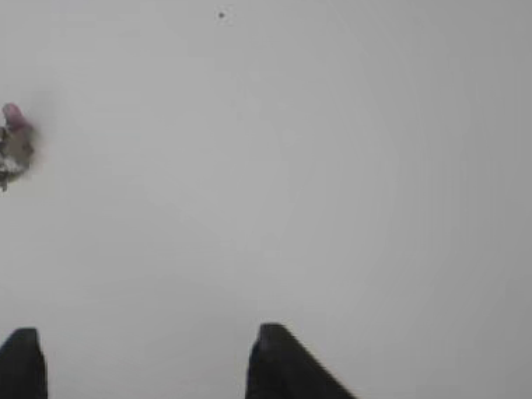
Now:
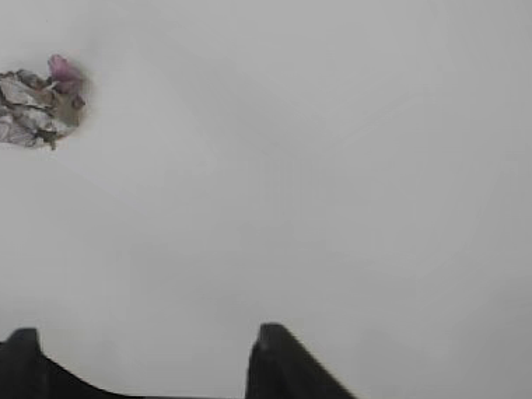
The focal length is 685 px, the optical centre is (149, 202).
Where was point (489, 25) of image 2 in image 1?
[370, 80]
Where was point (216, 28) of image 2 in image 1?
[148, 87]
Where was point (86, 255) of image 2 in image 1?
[29, 286]
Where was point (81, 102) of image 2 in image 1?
[31, 150]
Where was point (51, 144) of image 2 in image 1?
[2, 186]
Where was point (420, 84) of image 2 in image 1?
[319, 128]
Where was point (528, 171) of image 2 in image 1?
[418, 197]
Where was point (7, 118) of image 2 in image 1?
out of view
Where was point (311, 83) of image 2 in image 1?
[228, 129]
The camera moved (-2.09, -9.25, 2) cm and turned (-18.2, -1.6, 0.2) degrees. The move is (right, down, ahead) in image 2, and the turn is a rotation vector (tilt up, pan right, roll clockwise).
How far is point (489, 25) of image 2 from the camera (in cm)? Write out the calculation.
In image 1: (370, 80)
Lens distortion: small
With the camera's turn undone = (370, 80) rotated by (18.2, 1.6, -0.2) degrees = (418, -170)
Shift in y = -170 - 25 = -195 px
Pixels from centre = -170 - 202 = -372 px
Depth = (focal length × move down - pixels from centre × move ahead) / shift = (685 × (-9.25) - (-372) × 2) / (-195) = (-6336.25 - (-744)) / (-195) = -5592.25 / (-195) = 28.7 cm
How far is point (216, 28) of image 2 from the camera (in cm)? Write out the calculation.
In image 1: (148, 87)
Lens distortion: small
With the camera's turn undone = (148, 87) rotated by (18.2, 1.6, -0.2) degrees = (167, -158)
Shift in y = -158 - 28 = -186 px
Pixels from centre = -158 - 202 = -360 px
Depth = (focal length × move down - pixels from centre × move ahead) / shift = (685 × (-9.25) - (-360) × 2) / (-186) = (-6336.25 - (-720)) / (-186) = -5616.25 / (-186) = 30.2 cm
